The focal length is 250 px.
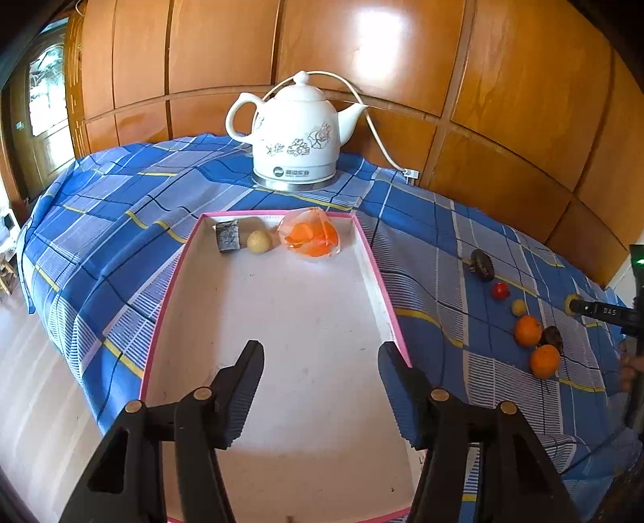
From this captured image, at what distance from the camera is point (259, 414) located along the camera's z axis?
0.154m

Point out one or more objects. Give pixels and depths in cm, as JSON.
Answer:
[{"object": "small red fruit", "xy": [500, 291], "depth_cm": 26.7}, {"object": "small yellow-tan fruit", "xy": [518, 308], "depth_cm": 25.3}, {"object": "grey-black block", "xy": [228, 236], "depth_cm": 24.3}, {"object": "small round tan fruit", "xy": [259, 241], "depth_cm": 25.5}]

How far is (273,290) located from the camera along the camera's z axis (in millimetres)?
234

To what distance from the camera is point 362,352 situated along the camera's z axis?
198mm

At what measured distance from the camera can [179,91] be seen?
476 millimetres

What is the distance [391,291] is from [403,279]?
0.068 feet

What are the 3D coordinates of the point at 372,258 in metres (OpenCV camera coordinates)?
(0.052, -0.022, 0.240)

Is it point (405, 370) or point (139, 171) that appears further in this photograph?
point (139, 171)

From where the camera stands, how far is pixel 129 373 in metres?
0.155

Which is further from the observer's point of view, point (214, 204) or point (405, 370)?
point (214, 204)

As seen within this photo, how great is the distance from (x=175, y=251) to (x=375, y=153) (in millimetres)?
449

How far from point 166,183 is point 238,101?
18.1 centimetres

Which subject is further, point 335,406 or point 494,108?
point 494,108

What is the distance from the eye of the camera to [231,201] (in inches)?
13.53

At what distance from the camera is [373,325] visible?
0.714 ft

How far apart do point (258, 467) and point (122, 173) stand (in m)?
0.663

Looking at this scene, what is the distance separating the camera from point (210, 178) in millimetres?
384

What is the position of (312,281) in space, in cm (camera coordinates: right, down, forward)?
(-0.8, 0.2, 24.6)
